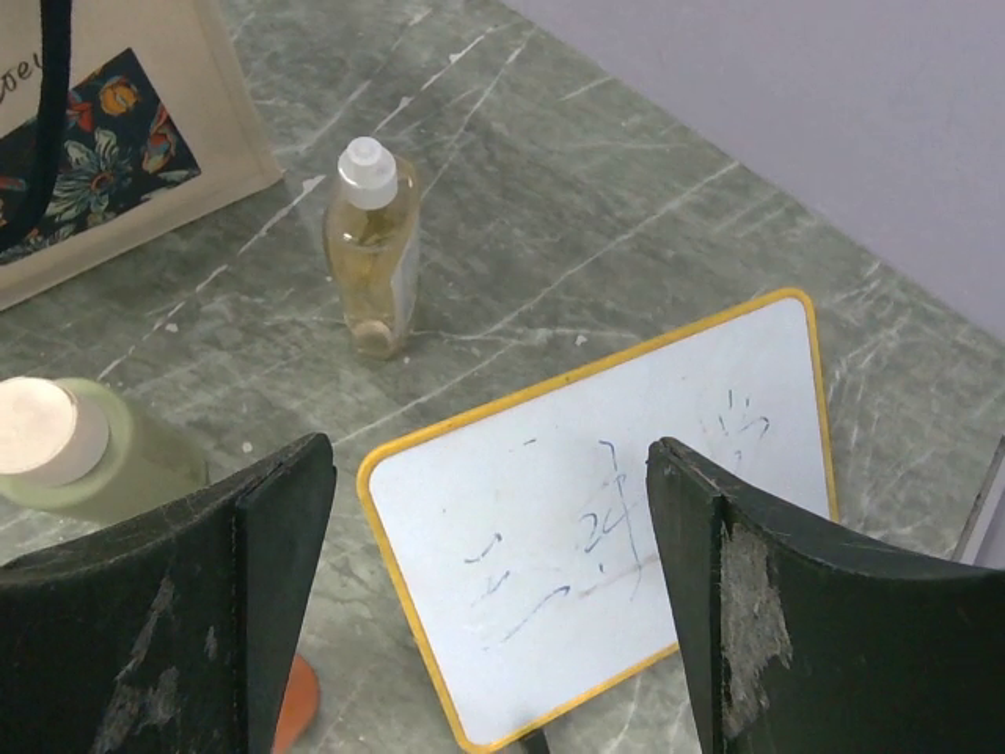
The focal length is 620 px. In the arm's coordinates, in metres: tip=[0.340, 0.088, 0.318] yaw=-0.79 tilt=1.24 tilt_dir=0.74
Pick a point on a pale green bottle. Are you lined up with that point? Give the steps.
Pale green bottle: pixel (85, 456)
Going straight down, the gripper lands at: (461, 529)
Gap right in the image ~ -0.185 m
Gap up in the image ~ 0.027 m
Image right, in the arm's axes = (cos(yaw), sin(yaw)) = (cos(-0.79), sin(-0.79)) = (0.704, -0.710)
Image up, in the arm's axes = (-sin(yaw), cos(yaw)) = (0.710, 0.704)
Move = gap right * image right + gap up * image up = -0.185 * (0.704, -0.710) + 0.027 * (0.710, 0.704) = (-0.111, 0.150) m
Goal = tip + move = (0.340, 0.088) + (-0.111, 0.150) = (0.229, 0.238) m
Distance to move = sqrt((-0.111)**2 + 0.150**2) = 0.187 m
Lined up (within 0.02 m)? 0.187 >= 0.02, so no
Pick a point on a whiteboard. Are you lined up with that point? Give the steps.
Whiteboard: pixel (507, 511)
Going straight down, the gripper lands at: (461, 529)
Gap right in the image ~ 0.026 m
Gap up in the image ~ 0.011 m
Image right, in the arm's axes = (cos(yaw), sin(yaw)) = (cos(-0.79), sin(-0.79)) = (0.704, -0.710)
Image up, in the arm's axes = (-sin(yaw), cos(yaw)) = (0.710, 0.704)
Move = gap right * image right + gap up * image up = 0.026 * (0.704, -0.710) + 0.011 * (0.710, 0.704) = (0.026, -0.011) m
Goal = tip + move = (0.340, 0.088) + (0.026, -0.011) = (0.366, 0.077) m
Distance to move = sqrt(0.026**2 + (-0.011)**2) = 0.028 m
Lined up (within 0.02 m)? 0.028 >= 0.02, so no
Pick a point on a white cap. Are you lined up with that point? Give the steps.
White cap: pixel (54, 431)
Going straight down, the gripper lands at: (461, 529)
Gap right in the image ~ -0.193 m
Gap up in the image ~ 0.035 m
Image right, in the arm's axes = (cos(yaw), sin(yaw)) = (cos(-0.79), sin(-0.79)) = (0.704, -0.710)
Image up, in the arm's axes = (-sin(yaw), cos(yaw)) = (0.710, 0.704)
Move = gap right * image right + gap up * image up = -0.193 * (0.704, -0.710) + 0.035 * (0.710, 0.704) = (-0.111, 0.162) m
Goal = tip + move = (0.340, 0.088) + (-0.111, 0.162) = (0.229, 0.250) m
Distance to move = sqrt((-0.111)**2 + 0.162**2) = 0.196 m
Lined up (within 0.02 m)? 0.196 >= 0.02, so no
